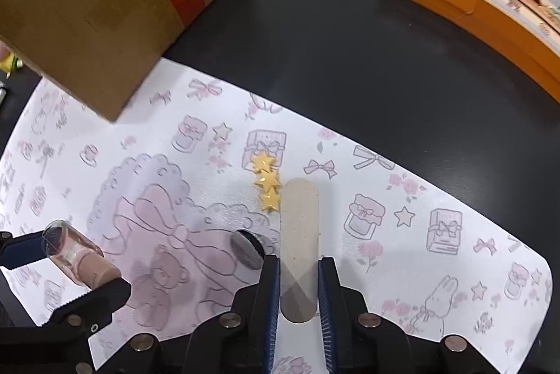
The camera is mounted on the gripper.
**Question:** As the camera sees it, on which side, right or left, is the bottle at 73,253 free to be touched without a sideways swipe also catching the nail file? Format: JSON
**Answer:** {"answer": "left"}

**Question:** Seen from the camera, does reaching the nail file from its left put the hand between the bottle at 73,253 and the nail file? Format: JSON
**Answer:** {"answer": "yes"}

